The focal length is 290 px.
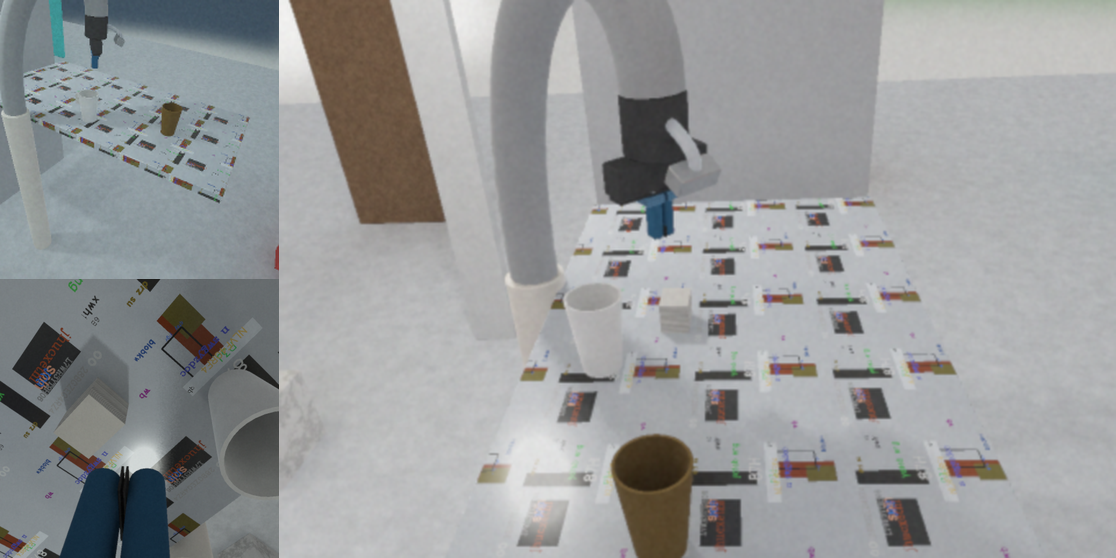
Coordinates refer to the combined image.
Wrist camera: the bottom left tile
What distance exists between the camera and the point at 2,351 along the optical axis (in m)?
0.260

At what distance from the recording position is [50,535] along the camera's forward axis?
36.5cm

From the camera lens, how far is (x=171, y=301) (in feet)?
0.767

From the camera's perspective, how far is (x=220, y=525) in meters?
1.399

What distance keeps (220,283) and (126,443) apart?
17.1 centimetres

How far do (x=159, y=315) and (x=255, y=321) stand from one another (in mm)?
81

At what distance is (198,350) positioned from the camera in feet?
0.824

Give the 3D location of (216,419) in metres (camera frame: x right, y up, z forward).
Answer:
(0.056, -0.001, 0.207)

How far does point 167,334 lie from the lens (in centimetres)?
24.6

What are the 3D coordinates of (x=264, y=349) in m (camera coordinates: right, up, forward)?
(0.109, 0.060, 0.248)

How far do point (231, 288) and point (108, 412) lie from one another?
0.140 meters

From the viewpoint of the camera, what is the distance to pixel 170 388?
26.8 cm

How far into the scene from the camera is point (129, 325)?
24.4 cm

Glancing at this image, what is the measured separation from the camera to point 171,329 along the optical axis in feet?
0.801

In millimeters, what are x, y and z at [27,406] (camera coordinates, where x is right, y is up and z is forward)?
(-110, 11, 284)
